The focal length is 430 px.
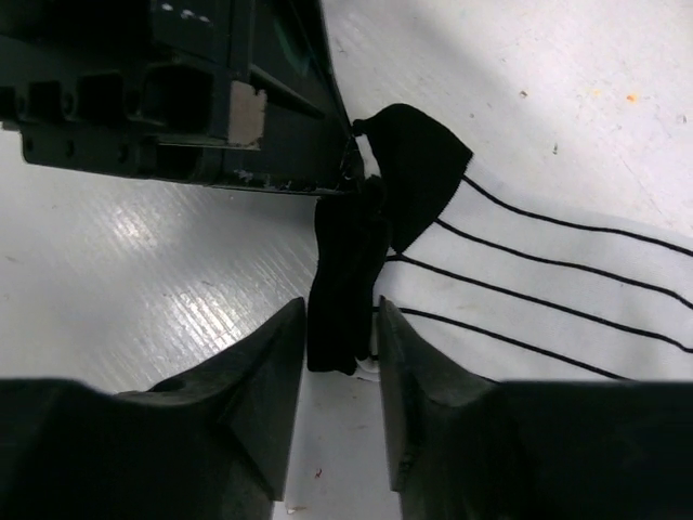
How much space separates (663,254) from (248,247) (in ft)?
0.521

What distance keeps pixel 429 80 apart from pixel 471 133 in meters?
0.028

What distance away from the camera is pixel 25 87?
0.260 ft

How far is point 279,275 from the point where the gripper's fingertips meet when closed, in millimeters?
29

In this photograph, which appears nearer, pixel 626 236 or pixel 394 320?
pixel 394 320

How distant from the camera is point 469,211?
0.539ft

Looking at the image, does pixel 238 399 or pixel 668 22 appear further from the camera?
pixel 668 22

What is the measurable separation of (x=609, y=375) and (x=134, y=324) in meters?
0.178

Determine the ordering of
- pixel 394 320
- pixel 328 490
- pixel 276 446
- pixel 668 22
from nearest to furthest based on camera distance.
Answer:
1. pixel 276 446
2. pixel 394 320
3. pixel 328 490
4. pixel 668 22

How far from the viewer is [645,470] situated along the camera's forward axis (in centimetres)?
3.0

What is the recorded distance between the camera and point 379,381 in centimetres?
15.6

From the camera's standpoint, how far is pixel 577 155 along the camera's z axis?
16.7 centimetres

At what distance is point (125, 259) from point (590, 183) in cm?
18.3

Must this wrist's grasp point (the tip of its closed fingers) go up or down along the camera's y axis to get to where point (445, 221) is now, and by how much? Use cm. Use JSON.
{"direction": "up", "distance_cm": 3.2}

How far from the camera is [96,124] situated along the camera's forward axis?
0.240 ft

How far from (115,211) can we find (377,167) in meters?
0.104

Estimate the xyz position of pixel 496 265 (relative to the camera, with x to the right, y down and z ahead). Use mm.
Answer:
(53, 3, 161)

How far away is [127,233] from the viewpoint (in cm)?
16.5

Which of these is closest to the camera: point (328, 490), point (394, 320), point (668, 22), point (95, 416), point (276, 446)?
point (95, 416)

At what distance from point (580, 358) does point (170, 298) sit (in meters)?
0.155

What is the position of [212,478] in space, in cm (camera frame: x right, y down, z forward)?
(-2.1, 3.2, 6.2)

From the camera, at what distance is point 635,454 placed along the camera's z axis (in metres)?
0.030

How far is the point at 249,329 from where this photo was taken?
0.159 meters

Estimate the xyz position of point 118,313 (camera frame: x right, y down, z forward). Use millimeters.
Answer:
(-90, 21, 161)

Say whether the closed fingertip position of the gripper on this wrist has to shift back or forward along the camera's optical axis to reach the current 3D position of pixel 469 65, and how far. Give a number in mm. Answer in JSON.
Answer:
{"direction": "forward", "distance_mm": 24}

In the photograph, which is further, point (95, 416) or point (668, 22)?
point (668, 22)

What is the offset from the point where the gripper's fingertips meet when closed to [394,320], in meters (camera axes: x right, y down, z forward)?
(0.016, -0.001, -0.028)
